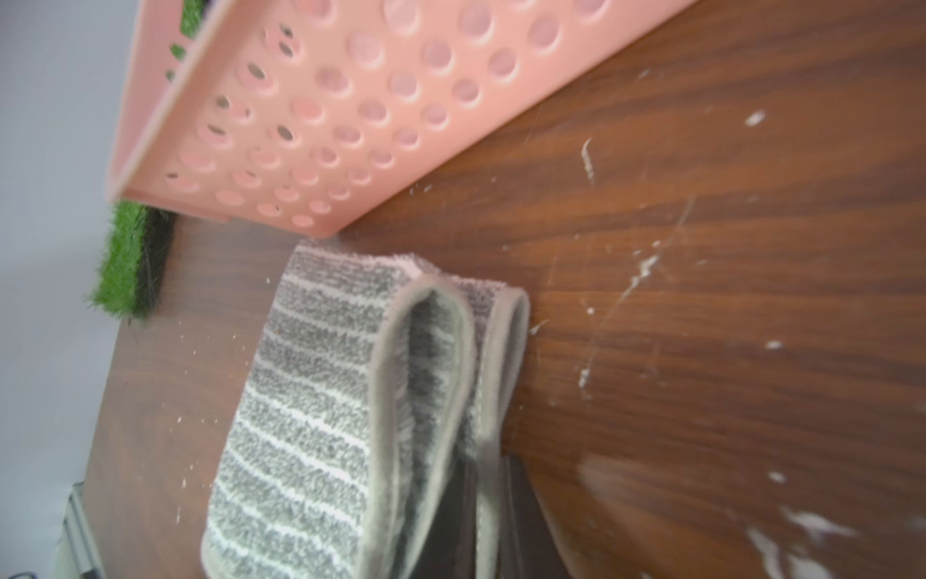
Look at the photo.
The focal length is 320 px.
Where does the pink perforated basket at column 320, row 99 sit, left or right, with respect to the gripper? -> left
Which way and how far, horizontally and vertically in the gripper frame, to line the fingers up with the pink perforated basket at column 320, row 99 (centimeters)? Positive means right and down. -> [-5, -9]
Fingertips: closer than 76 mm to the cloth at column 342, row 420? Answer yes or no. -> Yes.
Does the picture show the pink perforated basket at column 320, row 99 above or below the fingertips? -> Above.
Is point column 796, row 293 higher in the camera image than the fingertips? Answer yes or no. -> Yes.
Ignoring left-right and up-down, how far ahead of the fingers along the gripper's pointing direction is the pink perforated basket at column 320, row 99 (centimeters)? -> 6
